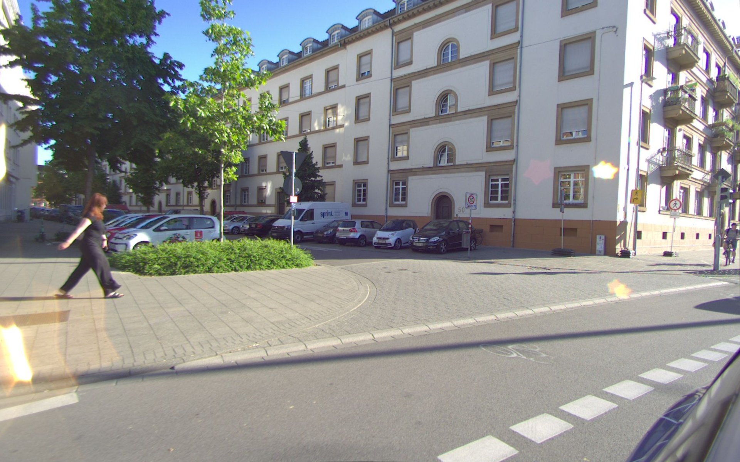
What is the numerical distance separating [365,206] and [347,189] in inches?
96.5

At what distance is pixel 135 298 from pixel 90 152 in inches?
579

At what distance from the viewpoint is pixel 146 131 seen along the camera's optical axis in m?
17.0

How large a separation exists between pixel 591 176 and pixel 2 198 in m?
43.5

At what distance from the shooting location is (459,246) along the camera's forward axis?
741 inches

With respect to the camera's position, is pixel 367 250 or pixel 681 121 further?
pixel 681 121

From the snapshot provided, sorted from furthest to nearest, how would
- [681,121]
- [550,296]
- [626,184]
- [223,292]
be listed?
[681,121] → [626,184] → [550,296] → [223,292]

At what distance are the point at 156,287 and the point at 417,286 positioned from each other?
5467mm

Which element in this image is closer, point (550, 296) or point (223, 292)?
point (223, 292)

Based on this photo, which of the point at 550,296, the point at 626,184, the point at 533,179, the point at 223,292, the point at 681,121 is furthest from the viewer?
the point at 681,121

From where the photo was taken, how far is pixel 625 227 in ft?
59.6

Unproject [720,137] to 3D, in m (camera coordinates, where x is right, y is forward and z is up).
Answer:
(25.50, 27.40, 6.16)

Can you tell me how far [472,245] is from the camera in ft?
65.2

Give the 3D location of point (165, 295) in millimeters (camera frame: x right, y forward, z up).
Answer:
(-3548, 6820, -1192)

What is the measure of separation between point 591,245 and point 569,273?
831 cm

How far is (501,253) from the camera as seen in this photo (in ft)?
56.3

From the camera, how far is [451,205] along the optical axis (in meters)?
24.3

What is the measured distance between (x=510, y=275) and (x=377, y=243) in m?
9.67

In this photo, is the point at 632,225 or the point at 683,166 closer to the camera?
the point at 632,225

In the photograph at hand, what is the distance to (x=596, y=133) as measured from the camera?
18501 mm

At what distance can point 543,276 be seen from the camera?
10888mm

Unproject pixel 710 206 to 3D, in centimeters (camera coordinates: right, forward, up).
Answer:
(2498, 2768, 140)

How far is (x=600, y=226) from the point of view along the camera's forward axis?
18386 millimetres
